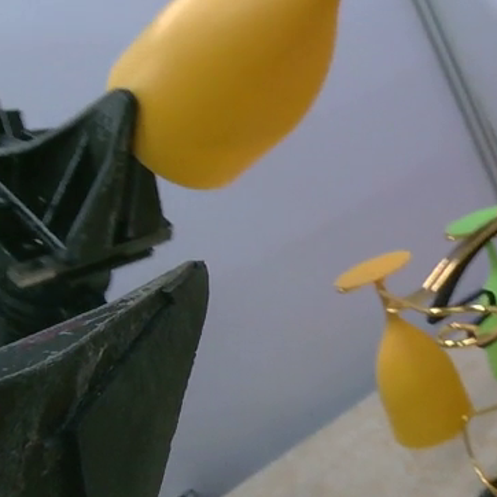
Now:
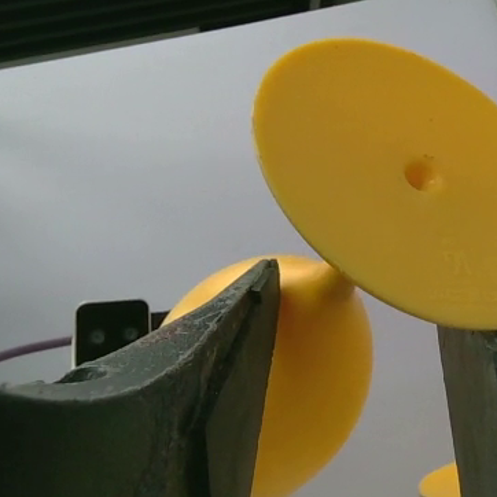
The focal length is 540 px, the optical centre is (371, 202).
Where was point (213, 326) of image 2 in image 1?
on the gripper
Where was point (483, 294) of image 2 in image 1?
moved
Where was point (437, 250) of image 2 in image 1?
moved
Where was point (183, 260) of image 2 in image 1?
hidden
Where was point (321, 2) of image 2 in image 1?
out of view
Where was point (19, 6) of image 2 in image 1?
out of view
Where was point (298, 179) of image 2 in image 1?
out of view
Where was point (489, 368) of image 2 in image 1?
on the gripper
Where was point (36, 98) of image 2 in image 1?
out of view
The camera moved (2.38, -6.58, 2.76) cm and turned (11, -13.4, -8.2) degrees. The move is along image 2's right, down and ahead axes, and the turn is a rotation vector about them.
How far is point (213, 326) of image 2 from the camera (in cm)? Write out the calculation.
In image 1: it moves with the camera, so can't triangulate
Depth by eye: about 9.7 cm
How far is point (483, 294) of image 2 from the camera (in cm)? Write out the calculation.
In image 1: it moved, so can't triangulate
Depth by eye: about 9.8 cm
